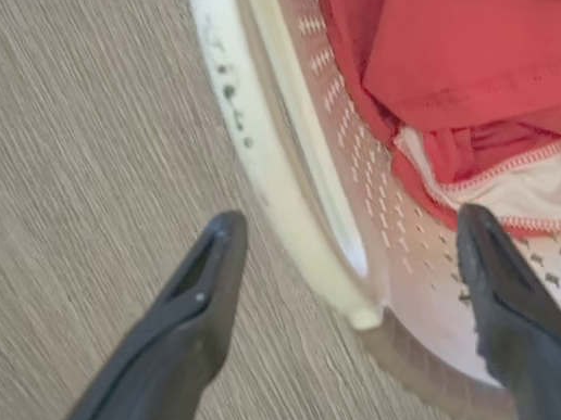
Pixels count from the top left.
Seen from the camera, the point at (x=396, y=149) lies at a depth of 8.5 in.
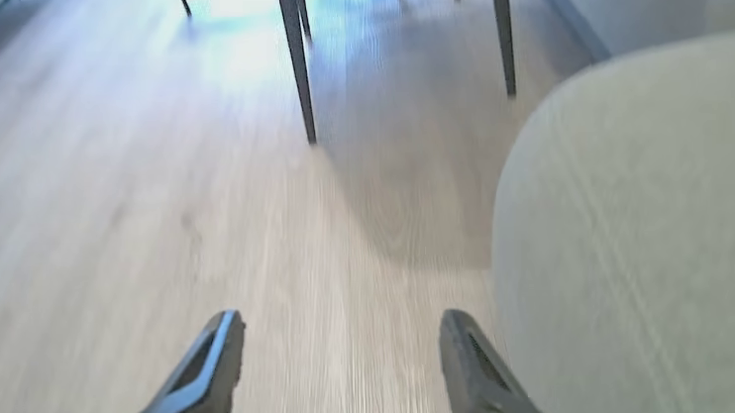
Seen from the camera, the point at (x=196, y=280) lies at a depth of 30.7 in.
